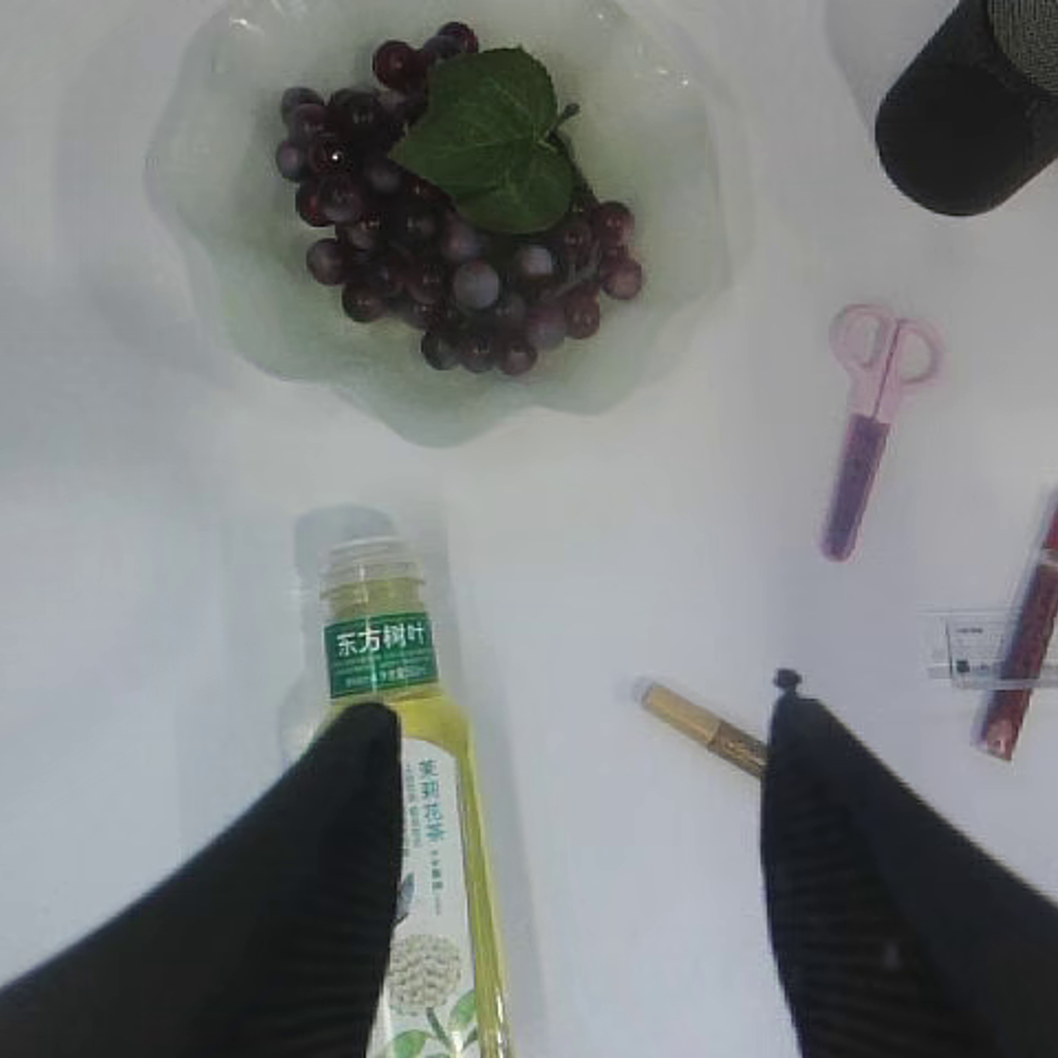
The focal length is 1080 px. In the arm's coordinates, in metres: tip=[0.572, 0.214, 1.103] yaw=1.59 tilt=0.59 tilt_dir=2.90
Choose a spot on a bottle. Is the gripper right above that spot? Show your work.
Bottle: pixel (444, 997)
Spot straight below the gripper: (441, 729)
Gap right in the image ≈ 0.004 m
Gap up in the image ≈ -0.088 m
Image right, in the arm's axes = (cos(yaw), sin(yaw)) = (cos(1.59), sin(1.59)) = (-0.019, 1.000)
Image up, in the arm's axes = (-sin(yaw), cos(yaw)) = (-1.000, -0.019)
Move = gap right * image right + gap up * image up = 0.004 * (-0.019, 1.000) + (-0.088) * (-1.000, -0.019) = (0.088, 0.006) m
New position = tip + move = (0.572, 0.214) + (0.088, 0.006) = (0.660, 0.220) m
Length of the move = sqrt(0.088^2 + 0.006^2) = 0.088 m
Lined up (within 0.02 m)? 0.088 >= 0.02, so no
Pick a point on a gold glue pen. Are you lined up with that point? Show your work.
Gold glue pen: pixel (737, 748)
Spot straight below the gripper: (441, 729)
Gap right in the image ≈ 0.126 m
Gap up in the image ≈ -0.007 m
Image right, in the arm's axes = (cos(yaw), sin(yaw)) = (cos(1.59), sin(1.59)) = (-0.019, 1.000)
Image up, in the arm's axes = (-sin(yaw), cos(yaw)) = (-1.000, -0.019)
Move = gap right * image right + gap up * image up = 0.126 * (-0.019, 1.000) + (-0.007) * (-1.000, -0.019) = (0.005, 0.126) m
New position = tip + move = (0.572, 0.214) + (0.005, 0.126) = (0.577, 0.340) m
Length of the move = sqrt(0.005^2 + 0.126^2) = 0.126 m
Lined up (within 0.02 m)? 0.126 >= 0.02, so no
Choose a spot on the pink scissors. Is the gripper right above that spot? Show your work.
Pink scissors: pixel (889, 353)
Spot straight below the gripper: (441, 729)
Gap right in the image ≈ 0.208 m
Gap up in the image ≈ 0.174 m
Image right, in the arm's axes = (cos(yaw), sin(yaw)) = (cos(1.59), sin(1.59)) = (-0.019, 1.000)
Image up, in the arm's axes = (-sin(yaw), cos(yaw)) = (-1.000, -0.019)
Move = gap right * image right + gap up * image up = 0.208 * (-0.019, 1.000) + 0.174 * (-1.000, -0.019) = (-0.178, 0.205) m
New position = tip + move = (0.572, 0.214) + (-0.178, 0.205) = (0.394, 0.419) m
Length of the move = sqrt((-0.178)^2 + 0.205^2) = 0.271 m
Lined up (within 0.02 m)? 0.271 >= 0.02, so no
